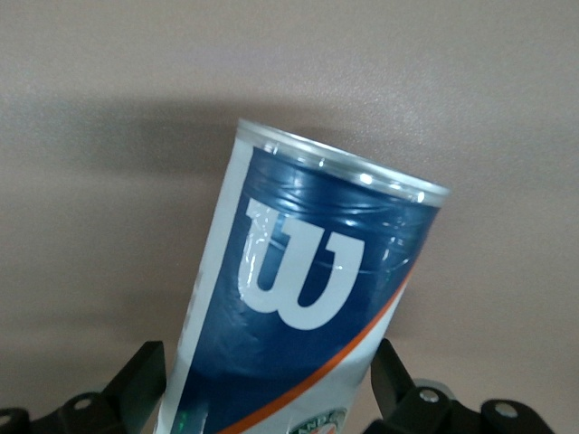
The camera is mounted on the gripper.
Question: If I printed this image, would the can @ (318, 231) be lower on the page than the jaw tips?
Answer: No.

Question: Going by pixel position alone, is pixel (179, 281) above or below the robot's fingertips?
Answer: In the picture, pixel (179, 281) is above the robot's fingertips.

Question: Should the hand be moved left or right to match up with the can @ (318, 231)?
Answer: Right for the can @ (318, 231).

